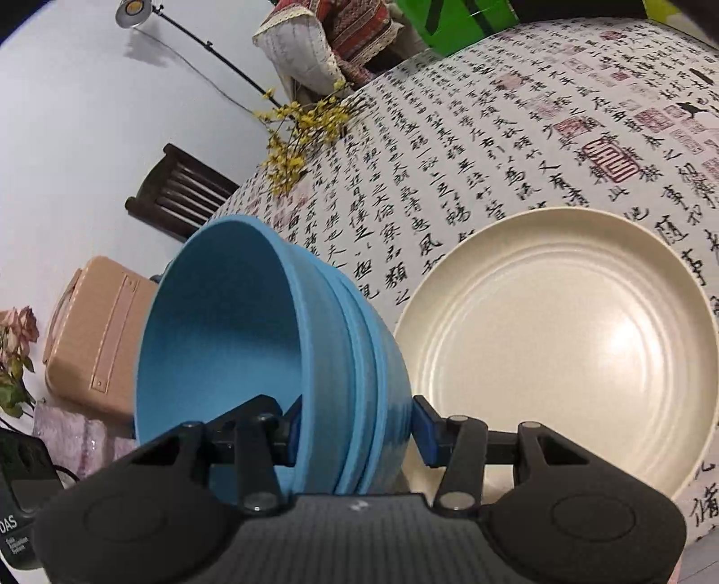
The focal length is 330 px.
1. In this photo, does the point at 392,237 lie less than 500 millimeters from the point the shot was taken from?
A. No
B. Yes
B
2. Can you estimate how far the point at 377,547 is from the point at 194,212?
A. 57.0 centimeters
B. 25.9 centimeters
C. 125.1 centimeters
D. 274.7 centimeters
C
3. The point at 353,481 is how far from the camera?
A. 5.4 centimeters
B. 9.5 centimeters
B
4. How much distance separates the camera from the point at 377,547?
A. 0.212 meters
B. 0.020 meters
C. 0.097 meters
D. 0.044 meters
D
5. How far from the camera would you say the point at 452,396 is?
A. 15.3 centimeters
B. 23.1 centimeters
B
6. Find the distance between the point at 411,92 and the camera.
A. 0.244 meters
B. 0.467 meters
B
